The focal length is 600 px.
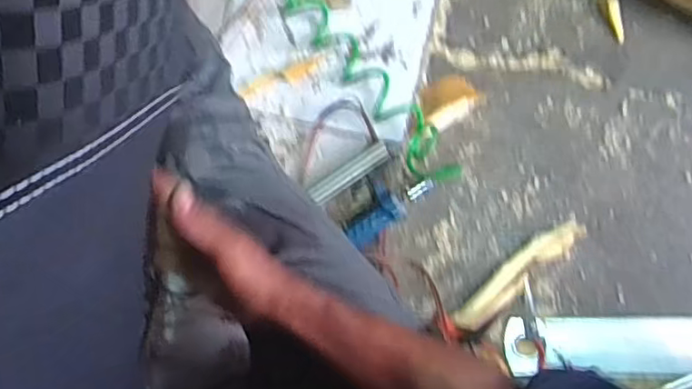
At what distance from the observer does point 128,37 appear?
252 mm

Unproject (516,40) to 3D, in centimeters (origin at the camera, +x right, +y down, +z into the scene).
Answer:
(24.6, -22.2, 86.4)

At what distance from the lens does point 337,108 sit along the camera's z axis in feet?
2.76

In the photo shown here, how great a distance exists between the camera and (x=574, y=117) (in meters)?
0.84

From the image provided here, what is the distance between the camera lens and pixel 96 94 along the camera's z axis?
0.23 m

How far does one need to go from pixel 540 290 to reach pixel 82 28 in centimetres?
74.0

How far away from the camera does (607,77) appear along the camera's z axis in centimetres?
84.9

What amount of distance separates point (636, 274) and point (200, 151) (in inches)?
23.81

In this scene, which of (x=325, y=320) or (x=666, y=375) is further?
(x=666, y=375)

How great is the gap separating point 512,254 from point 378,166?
22.4 cm

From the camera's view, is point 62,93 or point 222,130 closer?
point 62,93

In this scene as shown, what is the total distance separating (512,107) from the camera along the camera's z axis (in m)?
0.85

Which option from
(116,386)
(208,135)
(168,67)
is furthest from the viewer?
(208,135)

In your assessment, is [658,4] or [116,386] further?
[658,4]

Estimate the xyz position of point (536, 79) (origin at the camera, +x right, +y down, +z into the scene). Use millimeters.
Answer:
(269, -162, 846)

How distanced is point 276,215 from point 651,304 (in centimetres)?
54.6

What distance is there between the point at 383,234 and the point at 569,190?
0.877ft

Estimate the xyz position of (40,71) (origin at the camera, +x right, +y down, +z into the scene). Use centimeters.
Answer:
(-10.0, -4.0, 19.8)

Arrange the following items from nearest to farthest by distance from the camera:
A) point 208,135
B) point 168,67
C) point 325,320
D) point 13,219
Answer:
point 13,219
point 168,67
point 325,320
point 208,135

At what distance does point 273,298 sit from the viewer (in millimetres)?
469

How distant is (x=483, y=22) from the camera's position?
86.9cm

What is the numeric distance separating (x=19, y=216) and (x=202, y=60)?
474mm

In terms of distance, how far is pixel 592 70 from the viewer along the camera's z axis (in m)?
0.85
